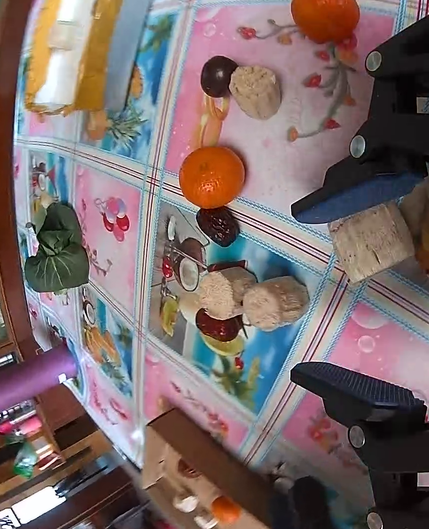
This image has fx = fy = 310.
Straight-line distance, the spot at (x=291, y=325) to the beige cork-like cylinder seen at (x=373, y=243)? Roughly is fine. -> 3 inches
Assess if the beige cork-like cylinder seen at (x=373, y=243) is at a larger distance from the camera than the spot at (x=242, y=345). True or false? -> False
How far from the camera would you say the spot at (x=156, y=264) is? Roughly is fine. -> 9 inches
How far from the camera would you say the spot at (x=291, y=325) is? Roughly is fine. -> 7 inches
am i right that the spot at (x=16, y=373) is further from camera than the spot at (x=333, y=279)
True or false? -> True
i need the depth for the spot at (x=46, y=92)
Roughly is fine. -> 11 inches
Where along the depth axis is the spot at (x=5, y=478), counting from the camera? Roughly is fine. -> 51 inches
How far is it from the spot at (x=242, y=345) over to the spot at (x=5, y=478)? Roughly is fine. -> 88 inches
